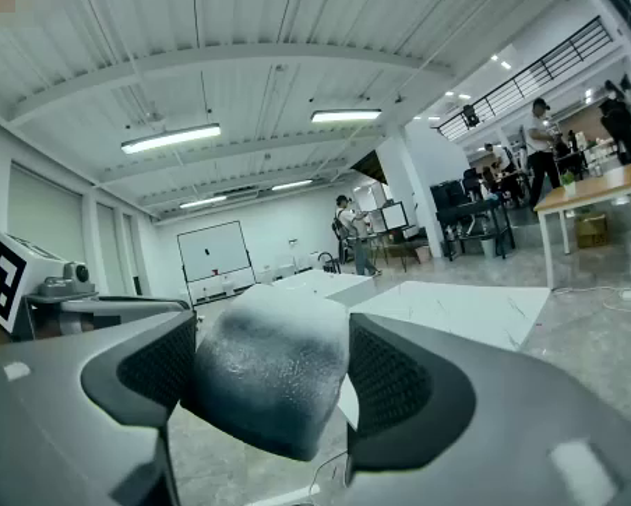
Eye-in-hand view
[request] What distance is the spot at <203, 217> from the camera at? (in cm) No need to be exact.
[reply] 436 centimeters.
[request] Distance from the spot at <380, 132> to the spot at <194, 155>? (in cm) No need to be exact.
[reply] 380 centimeters.
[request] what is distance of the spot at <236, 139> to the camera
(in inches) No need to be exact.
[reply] 113 inches.
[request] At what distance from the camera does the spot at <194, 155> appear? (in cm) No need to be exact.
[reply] 277 centimeters.
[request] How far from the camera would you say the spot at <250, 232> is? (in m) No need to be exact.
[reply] 4.59 meters.
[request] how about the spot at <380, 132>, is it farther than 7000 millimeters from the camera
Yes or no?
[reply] No.
